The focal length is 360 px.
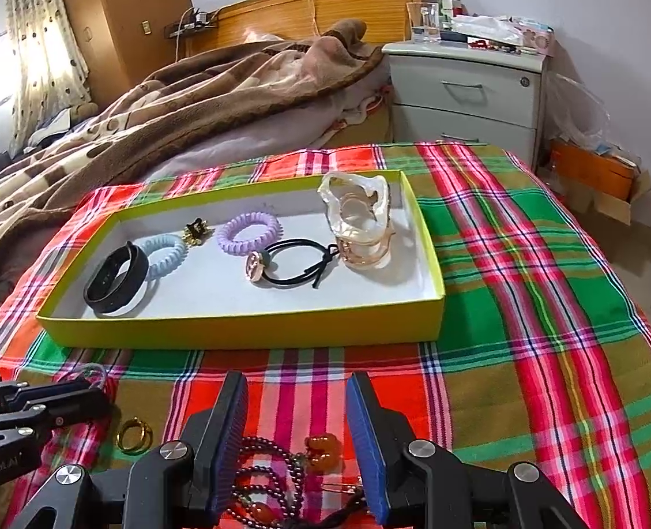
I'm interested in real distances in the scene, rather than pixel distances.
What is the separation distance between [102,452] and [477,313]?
0.233 m

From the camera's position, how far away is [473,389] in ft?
0.530

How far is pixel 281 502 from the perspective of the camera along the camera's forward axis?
5.05 inches

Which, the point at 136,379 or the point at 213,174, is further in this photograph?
the point at 213,174

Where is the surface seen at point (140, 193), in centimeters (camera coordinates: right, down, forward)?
(-22.4, -9.2, 39.0)

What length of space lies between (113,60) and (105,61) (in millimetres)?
136

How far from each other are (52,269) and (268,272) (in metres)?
0.260

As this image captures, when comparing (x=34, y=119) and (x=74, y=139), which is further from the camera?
(x=34, y=119)

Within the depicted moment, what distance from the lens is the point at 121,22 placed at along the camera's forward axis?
54.41 inches

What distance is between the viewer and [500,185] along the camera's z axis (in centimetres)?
30.8

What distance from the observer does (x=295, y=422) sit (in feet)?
0.527

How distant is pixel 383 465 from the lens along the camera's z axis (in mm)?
70

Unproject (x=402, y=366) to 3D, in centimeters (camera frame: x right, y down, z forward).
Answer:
(4.1, 5.3, 17.9)

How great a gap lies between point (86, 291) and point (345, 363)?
0.681 feet

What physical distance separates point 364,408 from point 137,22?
2.222m

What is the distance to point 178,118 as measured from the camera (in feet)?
1.989

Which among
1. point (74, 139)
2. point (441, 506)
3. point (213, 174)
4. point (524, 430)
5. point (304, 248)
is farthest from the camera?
point (74, 139)

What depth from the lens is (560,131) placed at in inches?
32.85

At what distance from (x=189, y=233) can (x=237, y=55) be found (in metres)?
1.254

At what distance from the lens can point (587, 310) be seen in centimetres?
18.5

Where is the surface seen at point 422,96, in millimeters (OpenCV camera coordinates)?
(251, -425, 805)

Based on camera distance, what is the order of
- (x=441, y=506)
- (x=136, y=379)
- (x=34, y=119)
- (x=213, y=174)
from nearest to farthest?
1. (x=441, y=506)
2. (x=136, y=379)
3. (x=213, y=174)
4. (x=34, y=119)

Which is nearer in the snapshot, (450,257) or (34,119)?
(450,257)
